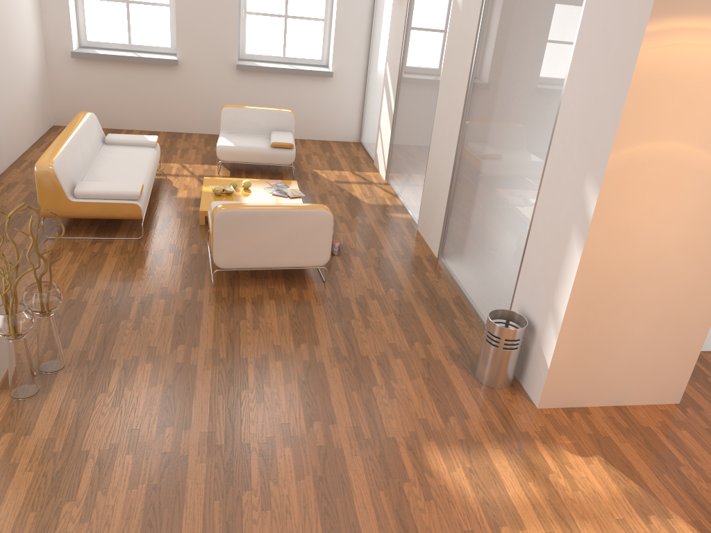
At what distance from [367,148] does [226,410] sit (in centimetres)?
590

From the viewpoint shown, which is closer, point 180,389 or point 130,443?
point 130,443

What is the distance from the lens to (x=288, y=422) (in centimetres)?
345

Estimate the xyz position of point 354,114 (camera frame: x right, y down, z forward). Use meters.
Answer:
(-0.02, -2.23, 9.06)

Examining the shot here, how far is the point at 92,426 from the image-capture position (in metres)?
3.27

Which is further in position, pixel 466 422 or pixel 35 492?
pixel 466 422

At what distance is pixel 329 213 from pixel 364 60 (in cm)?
475

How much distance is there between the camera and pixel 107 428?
327 cm

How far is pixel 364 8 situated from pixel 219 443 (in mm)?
6888

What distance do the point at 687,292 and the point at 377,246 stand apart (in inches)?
111

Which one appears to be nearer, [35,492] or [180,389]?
[35,492]

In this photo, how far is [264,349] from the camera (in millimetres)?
4080

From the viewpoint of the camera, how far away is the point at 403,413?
362 centimetres

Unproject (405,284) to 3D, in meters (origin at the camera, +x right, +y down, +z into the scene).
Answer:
(0.42, 0.15, 5.14)

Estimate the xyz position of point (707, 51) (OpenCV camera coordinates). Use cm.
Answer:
(169, -103, 295)

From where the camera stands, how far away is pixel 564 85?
11.7 ft

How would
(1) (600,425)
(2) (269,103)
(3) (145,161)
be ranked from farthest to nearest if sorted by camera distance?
(2) (269,103) > (3) (145,161) > (1) (600,425)

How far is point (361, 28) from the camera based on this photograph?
854 centimetres

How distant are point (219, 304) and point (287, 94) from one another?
5020 millimetres

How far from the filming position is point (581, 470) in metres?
3.34

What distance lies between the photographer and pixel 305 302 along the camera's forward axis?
4.71 meters

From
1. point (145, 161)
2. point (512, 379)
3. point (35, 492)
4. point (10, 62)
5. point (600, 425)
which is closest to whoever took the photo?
point (35, 492)

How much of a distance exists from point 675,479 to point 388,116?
5.33 metres
